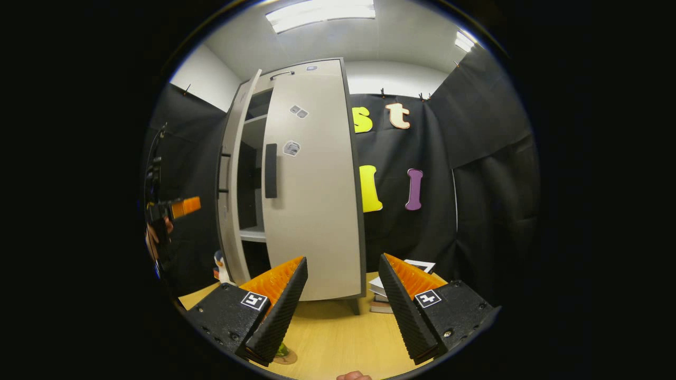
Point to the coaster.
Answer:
(288,359)

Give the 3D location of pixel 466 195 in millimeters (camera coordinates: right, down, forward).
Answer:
(841, -58, 775)

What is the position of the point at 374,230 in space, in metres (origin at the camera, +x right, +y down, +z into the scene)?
(0.199, 0.175, 0.854)

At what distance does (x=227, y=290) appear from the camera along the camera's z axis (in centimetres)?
6.5

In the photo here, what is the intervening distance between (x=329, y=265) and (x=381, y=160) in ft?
2.26

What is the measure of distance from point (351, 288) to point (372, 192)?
23.21 inches

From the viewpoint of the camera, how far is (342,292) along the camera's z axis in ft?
1.18

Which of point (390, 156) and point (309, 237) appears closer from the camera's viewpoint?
point (309, 237)

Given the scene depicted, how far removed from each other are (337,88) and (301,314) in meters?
0.86

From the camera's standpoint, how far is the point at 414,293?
0.259 ft

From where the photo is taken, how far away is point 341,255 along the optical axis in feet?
1.19

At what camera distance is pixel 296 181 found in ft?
1.16

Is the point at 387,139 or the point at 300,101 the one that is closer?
the point at 300,101

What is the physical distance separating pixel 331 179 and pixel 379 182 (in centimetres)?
53.6

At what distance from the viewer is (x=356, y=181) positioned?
0.37m

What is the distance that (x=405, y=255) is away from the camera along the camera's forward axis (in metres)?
0.88

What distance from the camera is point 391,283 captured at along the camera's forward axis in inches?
4.10

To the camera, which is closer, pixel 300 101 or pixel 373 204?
pixel 300 101
